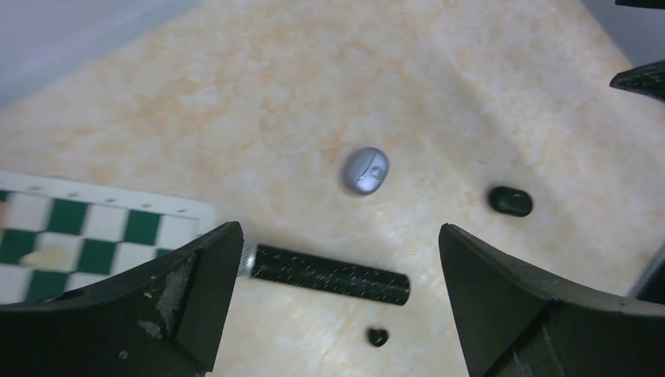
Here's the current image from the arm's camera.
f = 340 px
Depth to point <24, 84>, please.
approximately 387 mm
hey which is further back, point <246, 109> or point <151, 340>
point <246, 109>
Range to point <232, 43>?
approximately 444 mm
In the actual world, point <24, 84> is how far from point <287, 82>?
approximately 294 mm
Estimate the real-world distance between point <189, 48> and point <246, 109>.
approximately 104 mm
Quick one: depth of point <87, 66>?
approximately 402 mm
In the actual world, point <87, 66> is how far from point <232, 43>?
approximately 168 mm
